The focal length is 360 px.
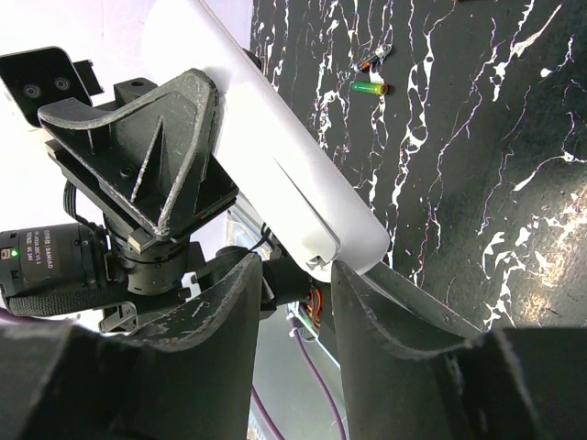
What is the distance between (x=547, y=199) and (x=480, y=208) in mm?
49

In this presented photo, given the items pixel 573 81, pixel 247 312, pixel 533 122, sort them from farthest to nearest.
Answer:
1. pixel 533 122
2. pixel 573 81
3. pixel 247 312

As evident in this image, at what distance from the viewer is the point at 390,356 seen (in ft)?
0.224

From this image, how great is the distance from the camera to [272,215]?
0.517 feet

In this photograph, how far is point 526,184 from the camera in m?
0.251

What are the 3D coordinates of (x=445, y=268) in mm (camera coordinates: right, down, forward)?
(131, 39, 316)

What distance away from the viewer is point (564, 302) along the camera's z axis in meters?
0.238

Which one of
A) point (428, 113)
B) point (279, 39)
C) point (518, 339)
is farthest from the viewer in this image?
point (279, 39)

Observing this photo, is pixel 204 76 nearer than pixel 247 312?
No

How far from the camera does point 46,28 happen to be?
486 millimetres

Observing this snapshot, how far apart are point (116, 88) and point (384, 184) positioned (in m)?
0.254

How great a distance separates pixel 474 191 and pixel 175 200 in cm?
23.2

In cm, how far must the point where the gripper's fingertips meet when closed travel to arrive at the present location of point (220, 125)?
6.8

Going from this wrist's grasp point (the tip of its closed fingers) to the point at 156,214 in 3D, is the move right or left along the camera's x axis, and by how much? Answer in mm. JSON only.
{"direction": "left", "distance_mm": 68}

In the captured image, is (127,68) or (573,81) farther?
(127,68)

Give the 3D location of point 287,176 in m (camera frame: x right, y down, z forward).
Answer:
(-0.004, -0.019, 0.143)

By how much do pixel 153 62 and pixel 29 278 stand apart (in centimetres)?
16.2

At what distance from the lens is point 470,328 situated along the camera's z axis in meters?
0.302

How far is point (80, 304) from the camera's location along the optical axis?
0.246 m

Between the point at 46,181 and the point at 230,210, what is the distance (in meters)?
0.316

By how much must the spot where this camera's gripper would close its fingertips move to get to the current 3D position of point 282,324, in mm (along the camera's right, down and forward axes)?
(-22, 146, 444)

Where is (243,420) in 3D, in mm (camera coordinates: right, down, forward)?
(-15, 54, 98)

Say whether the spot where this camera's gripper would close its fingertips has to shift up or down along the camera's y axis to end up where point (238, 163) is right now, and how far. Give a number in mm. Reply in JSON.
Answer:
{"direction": "up", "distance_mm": 45}

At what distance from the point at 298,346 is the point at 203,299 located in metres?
0.462

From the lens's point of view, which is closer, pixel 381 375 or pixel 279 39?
pixel 381 375

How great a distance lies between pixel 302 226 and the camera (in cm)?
14.9

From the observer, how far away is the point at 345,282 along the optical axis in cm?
11.9
